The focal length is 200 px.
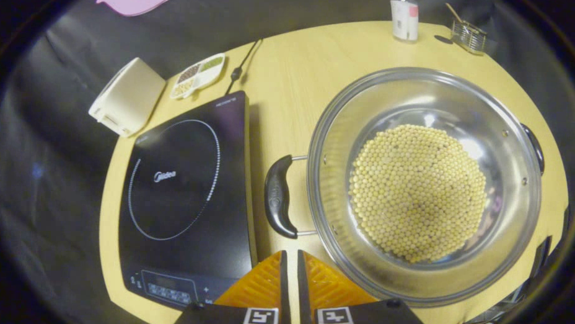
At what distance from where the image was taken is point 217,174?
22.6 centimetres

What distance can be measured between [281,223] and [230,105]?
0.668 feet

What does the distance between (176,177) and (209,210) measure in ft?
0.26

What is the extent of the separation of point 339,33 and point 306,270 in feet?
1.79

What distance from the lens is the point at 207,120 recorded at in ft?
0.89

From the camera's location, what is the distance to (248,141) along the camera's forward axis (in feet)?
0.82

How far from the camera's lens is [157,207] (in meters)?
0.23

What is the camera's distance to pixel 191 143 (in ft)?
0.85

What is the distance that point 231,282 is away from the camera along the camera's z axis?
0.541 feet

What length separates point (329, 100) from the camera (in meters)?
0.30

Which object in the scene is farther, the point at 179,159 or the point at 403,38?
the point at 403,38

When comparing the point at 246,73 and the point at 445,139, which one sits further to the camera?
the point at 246,73

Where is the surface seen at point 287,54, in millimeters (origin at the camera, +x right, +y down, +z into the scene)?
(-1, -278, 391)

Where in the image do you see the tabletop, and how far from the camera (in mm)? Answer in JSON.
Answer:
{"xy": [301, 72], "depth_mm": 346}

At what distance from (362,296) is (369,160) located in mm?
182

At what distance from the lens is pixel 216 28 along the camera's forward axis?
380 millimetres

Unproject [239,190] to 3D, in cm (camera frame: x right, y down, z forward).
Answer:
(-5.3, 3.5, 21.1)

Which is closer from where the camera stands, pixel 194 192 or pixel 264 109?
pixel 194 192
